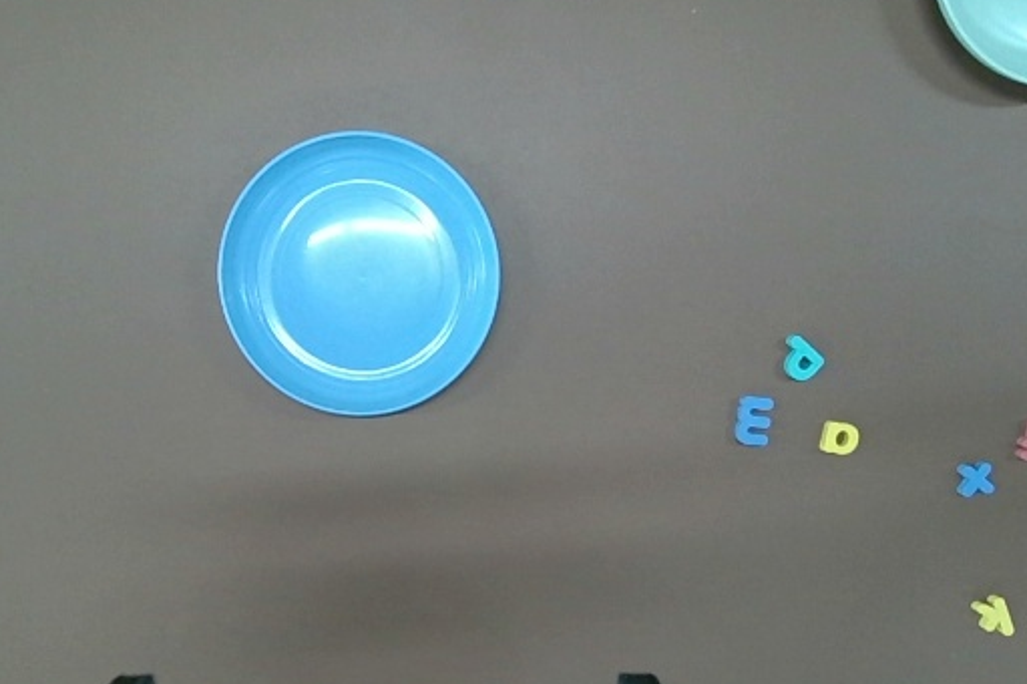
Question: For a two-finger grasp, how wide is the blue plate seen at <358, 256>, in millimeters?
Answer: I'd say 196mm.

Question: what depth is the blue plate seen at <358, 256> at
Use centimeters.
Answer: Roughly 56.1cm.

